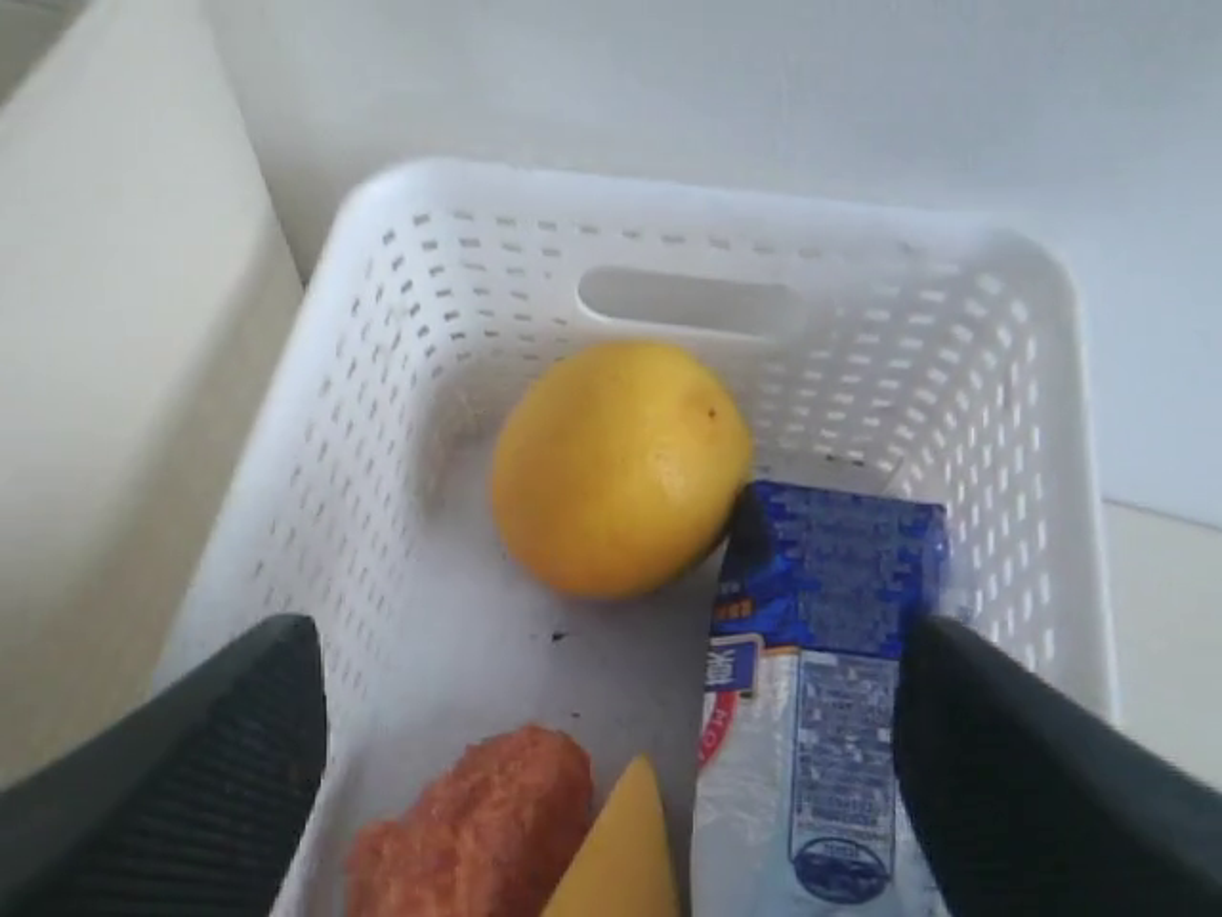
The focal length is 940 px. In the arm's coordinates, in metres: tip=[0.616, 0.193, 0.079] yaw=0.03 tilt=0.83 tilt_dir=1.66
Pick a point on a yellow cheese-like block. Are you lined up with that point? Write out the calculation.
Yellow cheese-like block: at (621, 877)
Going straight down, the gripper lands at: (631, 769)
Error right in the image ≈ -0.002 m
Error up in the image ≈ -0.020 m
Image right, in the arm's axes = (cos(yaw), sin(yaw)) = (cos(0.03), sin(0.03)) = (1.000, 0.030)
Image up, in the arm's axes = (-sin(yaw), cos(yaw)) = (-0.030, 1.000)
Move = error right × image right + error up × image up = -0.002 × (1.000, 0.030) + (-0.020) × (-0.030, 1.000) = (-0.001, -0.020) m
New position = tip + move = (0.616, 0.193) + (-0.001, -0.020) = (0.615, 0.173) m
Distance to move = √((-0.001)² + (-0.020)²) = 0.02002 m
Lined up (within 0.02 m)? 0.02002 ≥ 0.02, so no
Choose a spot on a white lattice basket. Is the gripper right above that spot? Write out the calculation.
White lattice basket: at (898, 348)
Going straight down, the gripper lands at: (631, 769)
Error right in the image ≈ 0.062 m
Error up in the image ≈ 0.088 m
Image right, in the arm's axes = (cos(yaw), sin(yaw)) = (cos(0.03), sin(0.03)) = (1.000, 0.030)
Image up, in the arm's axes = (-sin(yaw), cos(yaw)) = (-0.030, 1.000)
Move = error right × image right + error up × image up = 0.062 × (1.000, 0.030) + 0.088 × (-0.030, 1.000) = (0.059, 0.090) m
New position = tip + move = (0.616, 0.193) + (0.059, 0.090) = (0.675, 0.283) m
Distance to move = √(0.059² + 0.090²) = 0.108 m
Lined up (within 0.02 m)? 0.108 ≥ 0.02, so no
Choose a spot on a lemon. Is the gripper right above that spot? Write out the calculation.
Lemon: at (621, 459)
Going straight down, the gripper lands at: (631, 769)
Error right in the image ≈ -0.001 m
Error up in the image ≈ 0.060 m
Image right, in the arm's axes = (cos(yaw), sin(yaw)) = (cos(0.03), sin(0.03)) = (1.000, 0.030)
Image up, in the arm's axes = (-sin(yaw), cos(yaw)) = (-0.030, 1.000)
Move = error right × image right + error up × image up = -0.001 × (1.000, 0.030) + 0.060 × (-0.030, 1.000) = (-0.003, 0.060) m
New position = tip + move = (0.616, 0.193) + (-0.003, 0.060) = (0.613, 0.253) m
Distance to move = √((-0.003)² + 0.060²) = 0.060 m
Lined up (within 0.02 m)? 0.060 ≥ 0.02, so no
